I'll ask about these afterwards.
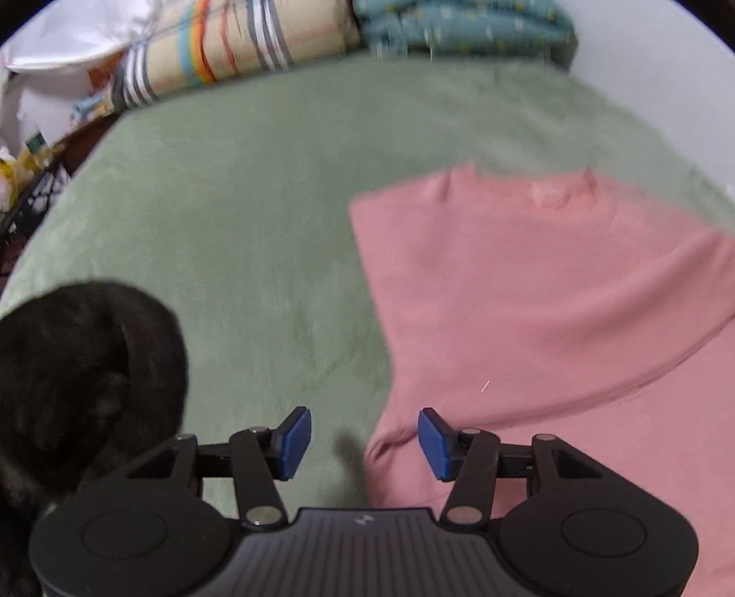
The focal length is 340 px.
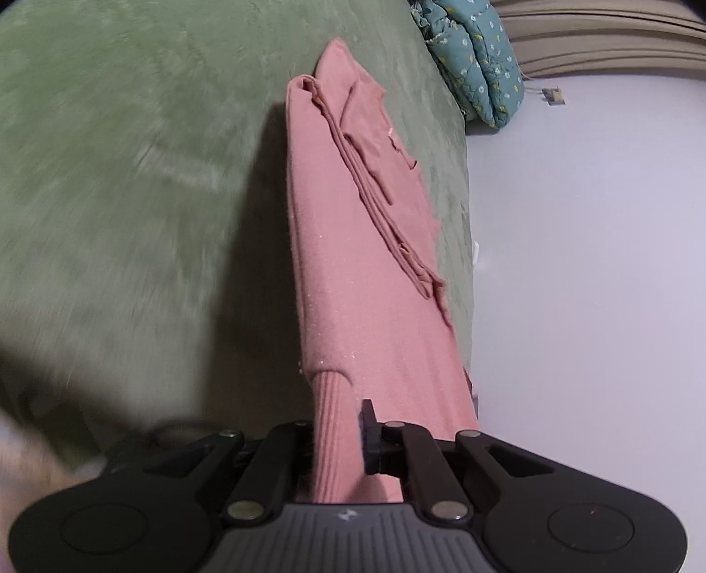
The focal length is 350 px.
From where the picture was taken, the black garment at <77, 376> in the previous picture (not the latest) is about 6 inches away.
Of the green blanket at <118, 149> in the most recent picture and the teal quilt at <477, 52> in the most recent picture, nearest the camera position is the green blanket.
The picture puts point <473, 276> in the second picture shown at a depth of 45 inches.
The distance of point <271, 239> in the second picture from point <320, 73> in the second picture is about 9 inches.
